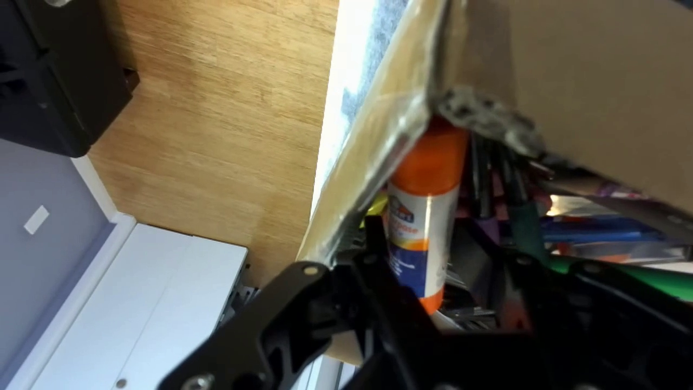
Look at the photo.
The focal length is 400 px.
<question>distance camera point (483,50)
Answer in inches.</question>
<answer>The depth of point (483,50) is 3.4 inches.</answer>
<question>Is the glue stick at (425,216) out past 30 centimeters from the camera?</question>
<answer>No.</answer>
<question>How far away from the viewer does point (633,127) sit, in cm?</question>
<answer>From the lens, point (633,127) is about 8.7 centimeters away.</answer>
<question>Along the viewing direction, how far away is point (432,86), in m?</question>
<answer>From where the picture was taken, point (432,86) is about 0.078 meters away.</answer>
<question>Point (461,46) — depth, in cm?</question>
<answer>The distance between the lens and point (461,46) is 8.5 centimeters.</answer>
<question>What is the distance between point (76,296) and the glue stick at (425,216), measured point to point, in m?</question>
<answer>Taking depth into account, point (76,296) and the glue stick at (425,216) are 2.664 meters apart.</answer>
